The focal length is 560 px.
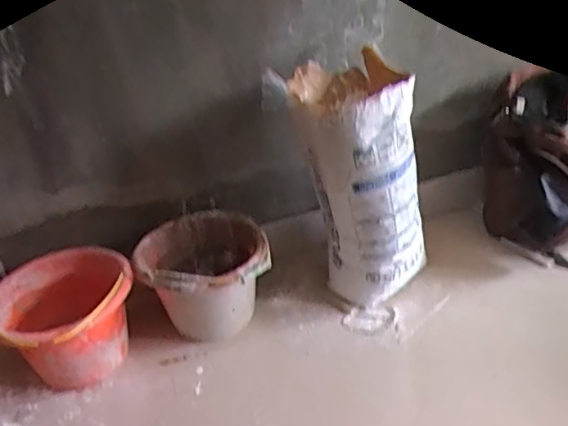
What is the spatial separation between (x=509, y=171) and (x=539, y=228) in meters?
0.16

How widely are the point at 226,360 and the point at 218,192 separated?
47.4 centimetres

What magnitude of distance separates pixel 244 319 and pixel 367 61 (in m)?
0.65

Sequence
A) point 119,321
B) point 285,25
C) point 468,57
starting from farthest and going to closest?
point 468,57 > point 285,25 > point 119,321

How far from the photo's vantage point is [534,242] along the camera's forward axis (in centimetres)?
141.9

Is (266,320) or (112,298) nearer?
(112,298)

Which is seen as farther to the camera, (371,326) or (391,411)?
(371,326)

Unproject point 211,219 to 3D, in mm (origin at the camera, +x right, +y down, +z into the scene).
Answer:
(-174, 15, 1351)

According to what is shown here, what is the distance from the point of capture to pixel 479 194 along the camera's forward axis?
5.257 ft

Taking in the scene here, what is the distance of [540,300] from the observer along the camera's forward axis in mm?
1263

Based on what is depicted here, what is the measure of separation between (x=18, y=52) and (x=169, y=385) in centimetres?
72.2

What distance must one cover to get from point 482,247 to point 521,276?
0.516ft

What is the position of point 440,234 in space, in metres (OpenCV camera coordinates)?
(0.437, 0.060, 1.568)

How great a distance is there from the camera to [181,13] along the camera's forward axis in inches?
48.22

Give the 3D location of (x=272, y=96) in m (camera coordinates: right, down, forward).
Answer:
(-0.022, -0.235, 1.135)

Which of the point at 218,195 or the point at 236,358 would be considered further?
the point at 218,195

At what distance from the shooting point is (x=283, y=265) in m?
1.41

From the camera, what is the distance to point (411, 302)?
1.29 m

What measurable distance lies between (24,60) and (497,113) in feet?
3.74

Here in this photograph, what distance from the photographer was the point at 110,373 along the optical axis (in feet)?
3.98

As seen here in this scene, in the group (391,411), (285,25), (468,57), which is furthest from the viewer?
(468,57)

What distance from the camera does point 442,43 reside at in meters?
1.42

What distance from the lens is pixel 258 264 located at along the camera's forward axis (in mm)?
1178
